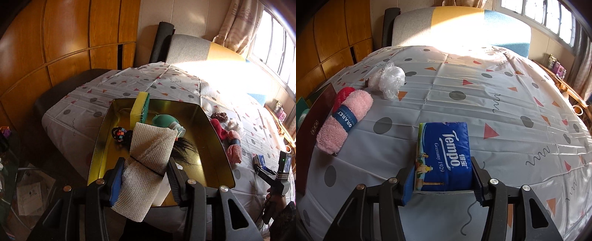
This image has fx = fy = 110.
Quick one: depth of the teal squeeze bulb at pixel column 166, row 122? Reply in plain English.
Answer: The camera's distance to the teal squeeze bulb at pixel column 166, row 122 comes out to 28.6 centimetres.
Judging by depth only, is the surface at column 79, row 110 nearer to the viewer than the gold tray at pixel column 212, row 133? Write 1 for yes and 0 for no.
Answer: 0
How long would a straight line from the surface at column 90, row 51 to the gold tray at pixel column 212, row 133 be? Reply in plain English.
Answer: The segment joining the surface at column 90, row 51 and the gold tray at pixel column 212, row 133 has a length of 101.3 centimetres.
